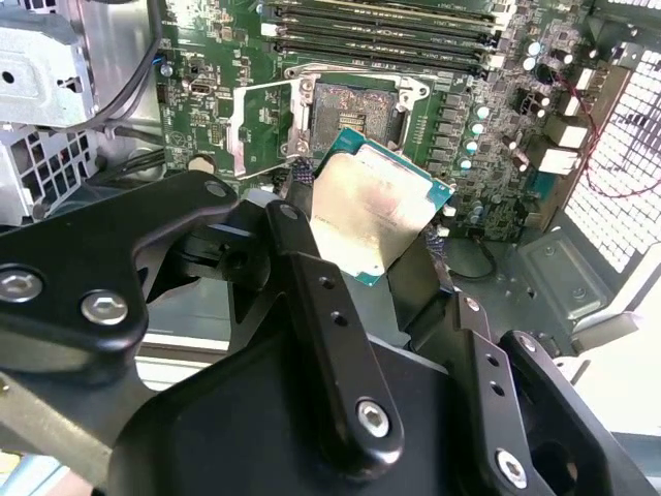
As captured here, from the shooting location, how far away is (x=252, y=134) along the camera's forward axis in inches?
12.28

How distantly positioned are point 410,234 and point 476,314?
0.04 metres

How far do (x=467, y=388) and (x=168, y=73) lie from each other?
289mm

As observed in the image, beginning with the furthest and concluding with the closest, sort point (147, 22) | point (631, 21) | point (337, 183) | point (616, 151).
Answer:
point (147, 22) > point (616, 151) > point (631, 21) > point (337, 183)

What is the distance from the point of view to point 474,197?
0.34 metres

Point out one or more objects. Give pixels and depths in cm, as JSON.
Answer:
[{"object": "cpu", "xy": [377, 212], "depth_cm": 14.4}]

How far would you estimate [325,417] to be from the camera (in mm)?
62

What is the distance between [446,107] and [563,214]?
117 mm

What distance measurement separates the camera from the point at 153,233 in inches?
3.24

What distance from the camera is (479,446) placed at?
6.8 centimetres

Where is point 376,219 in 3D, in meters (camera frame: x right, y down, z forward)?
(0.017, -0.009, 0.145)

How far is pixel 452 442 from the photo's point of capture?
0.07 metres

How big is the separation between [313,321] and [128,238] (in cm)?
3.9

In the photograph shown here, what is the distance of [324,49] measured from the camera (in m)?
0.27

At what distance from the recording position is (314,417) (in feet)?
0.21

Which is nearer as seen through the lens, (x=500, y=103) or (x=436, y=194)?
(x=436, y=194)

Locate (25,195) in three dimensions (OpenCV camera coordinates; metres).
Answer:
(-0.194, -0.032, 0.259)

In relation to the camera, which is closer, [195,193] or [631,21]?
[195,193]
